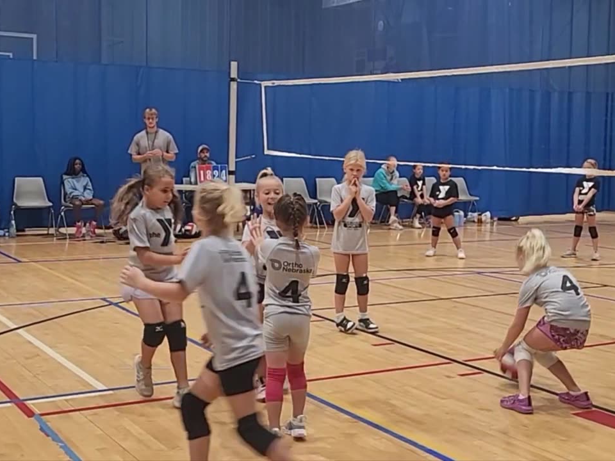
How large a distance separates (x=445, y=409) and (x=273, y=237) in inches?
53.7

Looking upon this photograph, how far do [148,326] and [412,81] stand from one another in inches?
535

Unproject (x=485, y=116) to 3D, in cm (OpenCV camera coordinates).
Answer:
(360, -231, 1864)

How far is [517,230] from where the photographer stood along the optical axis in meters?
16.9

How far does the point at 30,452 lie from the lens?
4313 millimetres

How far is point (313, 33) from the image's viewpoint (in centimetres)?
1830

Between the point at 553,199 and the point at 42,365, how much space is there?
15.4m

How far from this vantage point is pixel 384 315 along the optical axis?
8028 millimetres

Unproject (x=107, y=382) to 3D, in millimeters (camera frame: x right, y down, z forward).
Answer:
(-1202, 917, 5608)

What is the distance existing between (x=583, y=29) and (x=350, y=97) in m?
5.94

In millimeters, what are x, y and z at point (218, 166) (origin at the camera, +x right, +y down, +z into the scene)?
(-1462, -1051, 15310)

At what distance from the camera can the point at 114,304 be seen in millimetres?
8345

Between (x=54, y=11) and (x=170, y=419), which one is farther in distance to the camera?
(x=54, y=11)

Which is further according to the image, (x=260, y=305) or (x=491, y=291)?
(x=491, y=291)

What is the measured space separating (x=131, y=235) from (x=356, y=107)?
12696 millimetres

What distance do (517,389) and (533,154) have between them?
14279 mm

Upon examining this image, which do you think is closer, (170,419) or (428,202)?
(170,419)

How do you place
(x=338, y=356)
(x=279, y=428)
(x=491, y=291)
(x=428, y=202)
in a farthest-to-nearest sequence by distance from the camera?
(x=428, y=202)
(x=491, y=291)
(x=338, y=356)
(x=279, y=428)

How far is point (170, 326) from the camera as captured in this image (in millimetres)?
5010

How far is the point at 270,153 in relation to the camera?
12558mm

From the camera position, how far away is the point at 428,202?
1432cm

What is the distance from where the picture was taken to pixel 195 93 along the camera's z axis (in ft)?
50.8

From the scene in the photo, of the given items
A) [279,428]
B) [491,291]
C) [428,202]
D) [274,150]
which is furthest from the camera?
[274,150]
